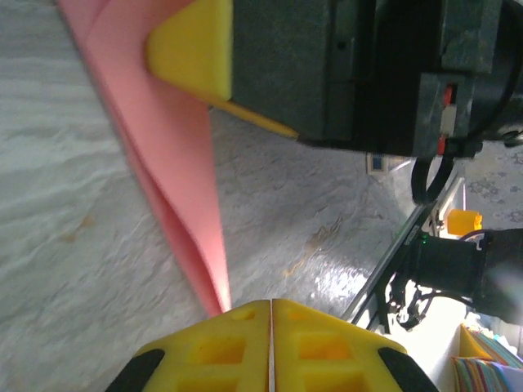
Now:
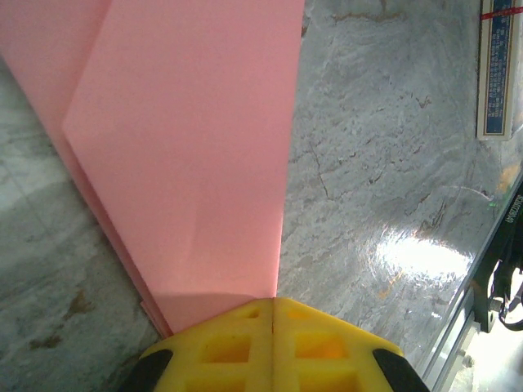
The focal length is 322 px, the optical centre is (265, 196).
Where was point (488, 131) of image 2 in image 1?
[373, 168]
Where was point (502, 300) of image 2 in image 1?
[399, 305]
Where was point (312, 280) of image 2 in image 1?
[229, 247]
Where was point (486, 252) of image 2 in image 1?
[387, 266]
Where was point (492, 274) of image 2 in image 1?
[389, 283]
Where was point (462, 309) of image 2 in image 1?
[366, 310]
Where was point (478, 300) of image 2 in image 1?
[380, 305]
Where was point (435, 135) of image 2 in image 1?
[328, 166]
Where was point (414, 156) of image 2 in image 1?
[311, 177]
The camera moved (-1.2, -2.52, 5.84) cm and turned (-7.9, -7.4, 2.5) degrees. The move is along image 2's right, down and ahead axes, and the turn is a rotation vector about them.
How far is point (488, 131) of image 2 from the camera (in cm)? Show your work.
In image 1: (373, 168)
Lens distortion: small
Without the rotation = (373, 168) rotated by (7.9, 7.4, -2.5) degrees = (422, 113)
Disparity in x = 422 - 488 = -66 px
Pixels from centre = 422 - 265 = 157 px
Depth = (focal length * move right - pixels from centre * move ahead) / disparity = (322 * (-1.2) - 157 * 5.84) / (-66) = (-386.4 - 916.88) / (-66) = -1303.28 / (-66) = 19.7 cm
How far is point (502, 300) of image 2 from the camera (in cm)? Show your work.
In image 1: (399, 305)
Lens distortion: small
Without the rotation = (399, 305) rotated by (7.9, 7.4, -2.5) degrees = (449, 256)
Disparity in x = 449 - 502 = -53 px
Pixels from centre = 449 - 265 = 184 px
Depth = (focal length * move right - pixels from centre * move ahead) / disparity = (322 * (-1.2) - 184 * 5.84) / (-53) = (-386.4 - 1074.56) / (-53) = -1460.96 / (-53) = 27.6 cm
